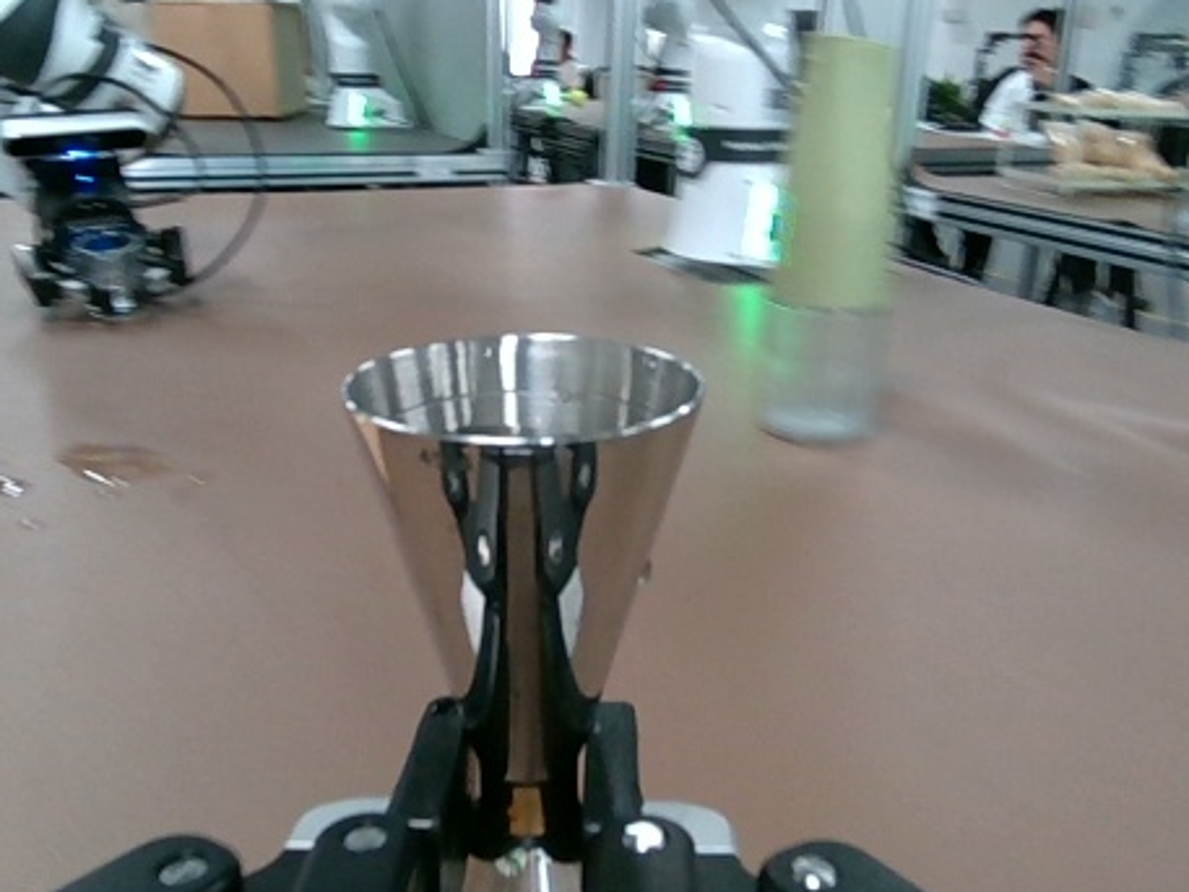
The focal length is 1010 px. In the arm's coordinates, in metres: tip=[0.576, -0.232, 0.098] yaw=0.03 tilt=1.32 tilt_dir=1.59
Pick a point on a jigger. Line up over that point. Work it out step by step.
Jigger: pixel (524, 529)
Going straight down, the gripper lands: below the image
Gap right in the image ≈ 0.001 m
Gap up in the image ≈ -0.025 m (as if seen from straight overhead; perspective puts the point's pixel above the landing spot)
Image right, in the arm's axes = (cos(yaw), sin(yaw)) = (cos(0.03), sin(0.03)) = (1.000, 0.030)
Image up, in the arm's axes = (-sin(yaw), cos(yaw)) = (-0.030, 1.000)
Move = gap right × image right + gap up × image up = 0.001 × (1.000, 0.030) + (-0.025) × (-0.030, 1.000) = (0.002, -0.025) m
New position = tip + move = (0.576, -0.232) + (0.002, -0.025) = (0.578, -0.257) m
Distance to move = √(0.002² + (-0.025)²) = 0.025 m
Lined up before moving (within 0.02 m)? 0.025 ≥ 0.02, so no
